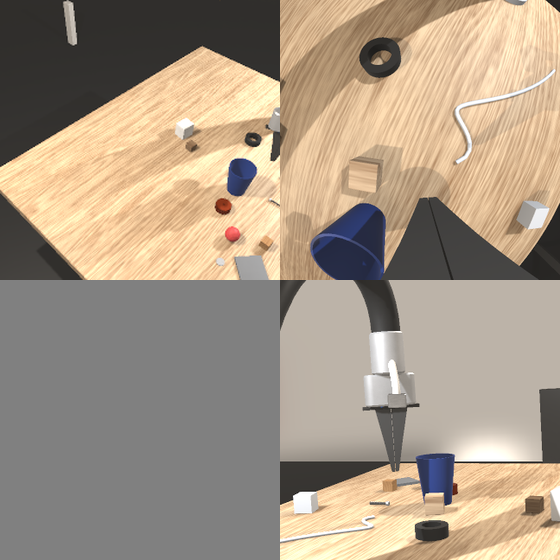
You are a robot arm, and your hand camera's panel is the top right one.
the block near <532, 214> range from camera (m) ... 0.182
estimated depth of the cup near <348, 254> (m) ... 0.151
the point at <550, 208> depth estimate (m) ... 0.221
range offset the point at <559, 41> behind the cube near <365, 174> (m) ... 0.040
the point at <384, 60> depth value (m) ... 0.196
